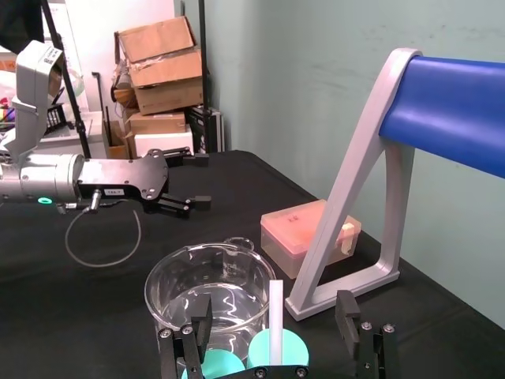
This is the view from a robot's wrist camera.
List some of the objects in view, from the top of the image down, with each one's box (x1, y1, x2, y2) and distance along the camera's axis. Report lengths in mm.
- cardboard box: [118, 17, 203, 115], 1662 mm
- blue and gray stand: [286, 49, 505, 321], 223 mm
- cardboard box: [128, 112, 185, 135], 1744 mm
- white box: [134, 131, 193, 157], 1693 mm
- clear plastic box: [260, 200, 361, 279], 402 mm
- clear glass pot: [144, 238, 275, 361], 281 mm
- turquoise cup: [247, 329, 309, 369], 176 mm
- turquoise cup: [181, 349, 245, 379], 167 mm

